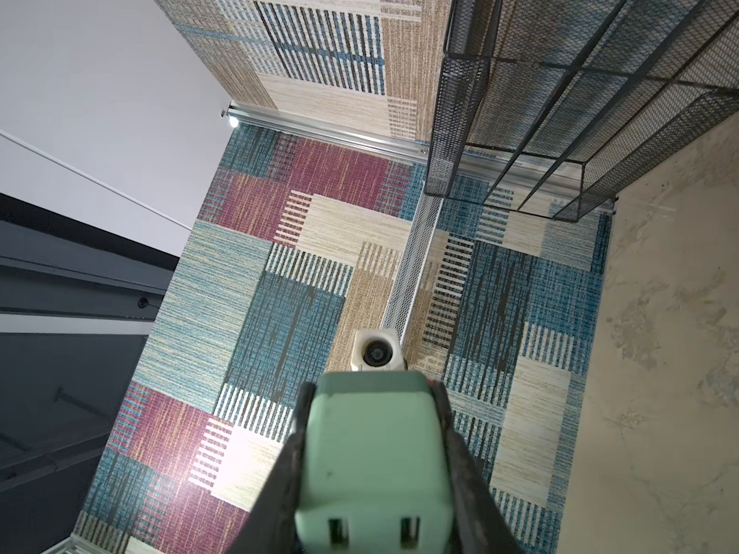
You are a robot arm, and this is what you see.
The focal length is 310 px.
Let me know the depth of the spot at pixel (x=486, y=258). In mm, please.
709 mm
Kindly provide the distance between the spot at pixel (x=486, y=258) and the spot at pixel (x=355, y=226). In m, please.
0.313 m
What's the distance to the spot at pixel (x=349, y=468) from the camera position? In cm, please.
8.1 cm
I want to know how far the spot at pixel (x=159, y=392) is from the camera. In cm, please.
73.1 cm
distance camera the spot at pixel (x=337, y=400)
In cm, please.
9.7 cm
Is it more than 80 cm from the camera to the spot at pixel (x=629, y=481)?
no
